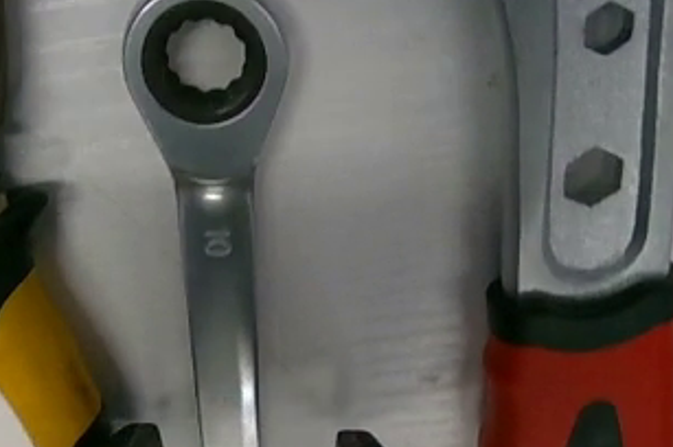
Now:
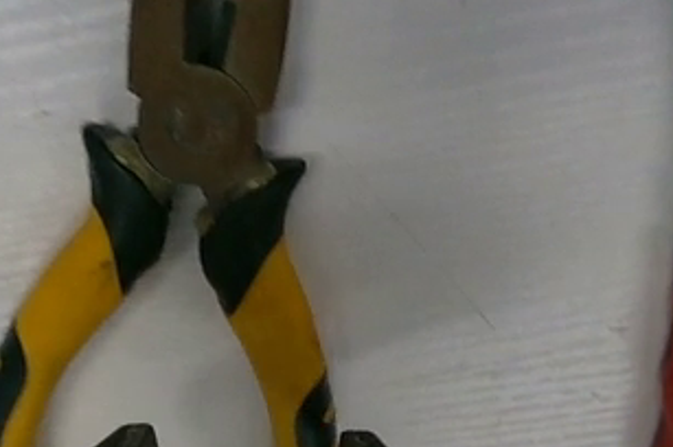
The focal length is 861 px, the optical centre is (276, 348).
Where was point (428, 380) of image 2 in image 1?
[221, 427]
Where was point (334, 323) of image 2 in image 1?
[110, 366]
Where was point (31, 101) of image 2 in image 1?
out of view
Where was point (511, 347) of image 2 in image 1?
[310, 396]
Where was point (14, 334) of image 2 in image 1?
out of view
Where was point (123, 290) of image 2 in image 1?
out of view
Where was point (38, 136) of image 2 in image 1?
out of view
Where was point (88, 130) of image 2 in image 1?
out of view
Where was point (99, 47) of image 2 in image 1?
out of view
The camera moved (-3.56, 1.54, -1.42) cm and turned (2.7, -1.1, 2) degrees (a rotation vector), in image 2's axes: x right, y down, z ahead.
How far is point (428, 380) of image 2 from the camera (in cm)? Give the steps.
Match in image 1: (221, 427)
Lens distortion: small
Without the rotation = (221, 427) rotated by (-2.7, 1.1, -2) degrees = (241, 470)
Disparity in x = 241 - 428 = -187 px
Pixels from centre = 241 - 276 = -35 px
Depth = (focal length · move right - pixels from centre · move ahead) / disparity = (861 · (-3.56) - (-35) · (-1.42)) / (-187) = (-3065.16 - 49.7) / (-187) = -3114.86 / (-187) = 16.7 cm
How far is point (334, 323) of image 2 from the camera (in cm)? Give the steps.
Match in image 1: (110, 366)
Lens distortion: small
Without the rotation = (110, 366) rotated by (-2.7, 1.1, -2) degrees = (128, 412)
Disparity in x = 128 - 334 = -206 px
Pixels from centre = 128 - 276 = -148 px
Depth = (focal length · move right - pixels from centre · move ahead) / disparity = (861 · (-3.56) - (-148) · (-1.42)) / (-206) = (-3065.16 - 210.16) / (-206) = -3275.32 / (-206) = 15.9 cm
